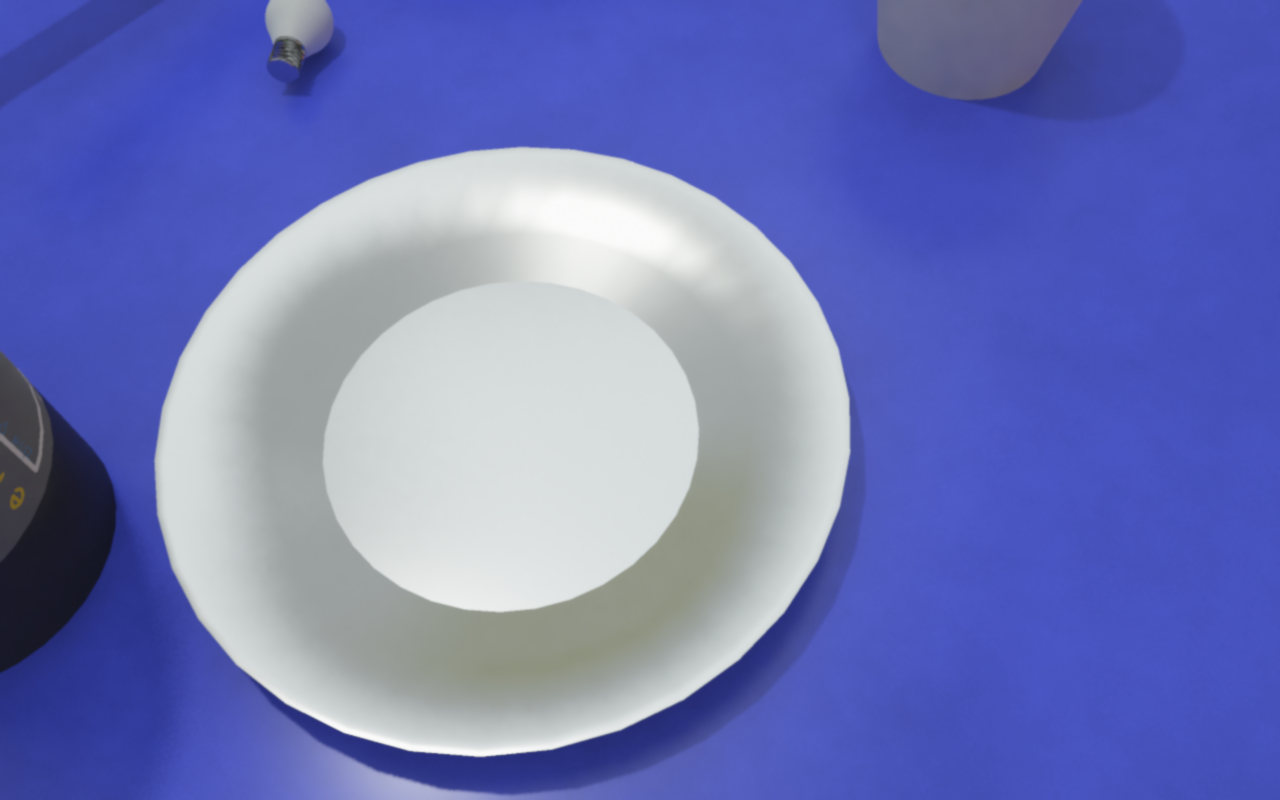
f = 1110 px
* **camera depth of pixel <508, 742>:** 11 inches
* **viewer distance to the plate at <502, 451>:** 13 inches
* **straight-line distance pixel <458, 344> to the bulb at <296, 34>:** 6 inches
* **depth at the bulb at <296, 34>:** 16 inches
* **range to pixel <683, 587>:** 12 inches
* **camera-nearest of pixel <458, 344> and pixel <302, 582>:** pixel <302, 582>
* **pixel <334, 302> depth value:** 14 inches
